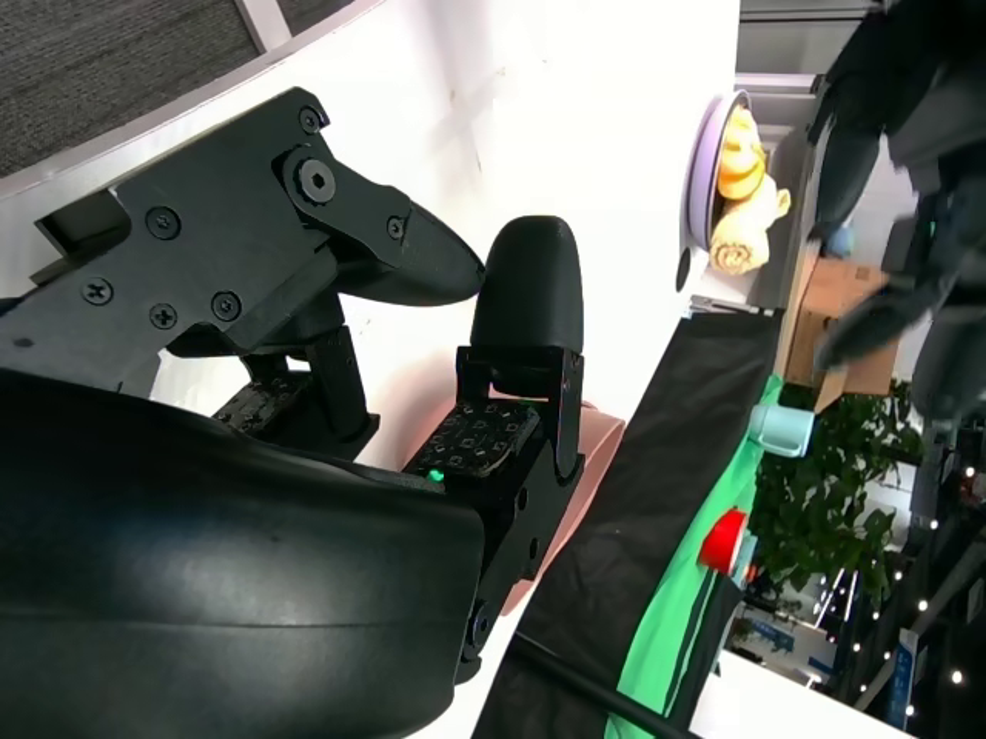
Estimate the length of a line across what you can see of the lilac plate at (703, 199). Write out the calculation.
True size ≈ 16.0 cm
Edge pixels: (692, 235), (732, 92)
Size in the image = sqrt((732 - 692)^2 + (235 - 92)^2) = 148 px
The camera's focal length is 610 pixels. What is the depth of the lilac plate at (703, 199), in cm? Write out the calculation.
Depth = focal length * true size / size in the image = 610 * 16.0 / 148 = 65.9 cm
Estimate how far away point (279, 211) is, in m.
0.09
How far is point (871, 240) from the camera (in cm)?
194.7
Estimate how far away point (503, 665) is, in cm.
80.9
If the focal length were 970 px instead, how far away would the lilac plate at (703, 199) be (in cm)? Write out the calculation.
Depth = focal length * true size / size in the image = 970 * 16.0 / 148 = 104.9 cm
